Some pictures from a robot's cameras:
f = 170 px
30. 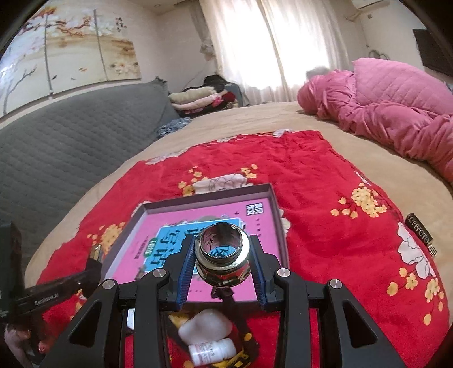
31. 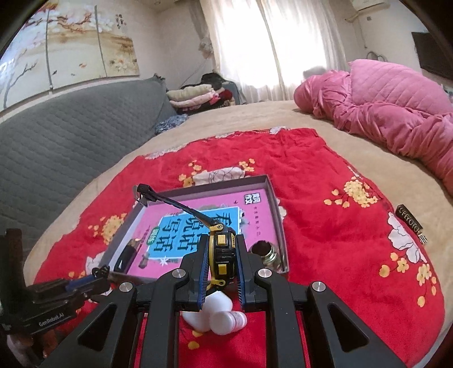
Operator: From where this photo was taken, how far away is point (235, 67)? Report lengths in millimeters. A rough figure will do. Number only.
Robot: 2192
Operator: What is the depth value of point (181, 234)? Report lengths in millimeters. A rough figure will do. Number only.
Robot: 302
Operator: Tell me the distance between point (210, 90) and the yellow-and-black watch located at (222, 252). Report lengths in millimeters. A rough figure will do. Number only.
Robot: 2013
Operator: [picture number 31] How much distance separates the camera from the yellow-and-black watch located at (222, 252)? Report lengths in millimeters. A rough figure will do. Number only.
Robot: 102
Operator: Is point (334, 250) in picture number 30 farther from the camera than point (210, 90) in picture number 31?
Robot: No
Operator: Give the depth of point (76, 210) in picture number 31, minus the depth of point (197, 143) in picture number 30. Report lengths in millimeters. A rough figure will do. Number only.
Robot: -323
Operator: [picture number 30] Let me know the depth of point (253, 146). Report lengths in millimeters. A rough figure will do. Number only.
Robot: 576
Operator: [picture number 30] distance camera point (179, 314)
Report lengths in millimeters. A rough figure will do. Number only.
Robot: 186
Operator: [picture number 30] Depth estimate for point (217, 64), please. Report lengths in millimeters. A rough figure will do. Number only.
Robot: 2183
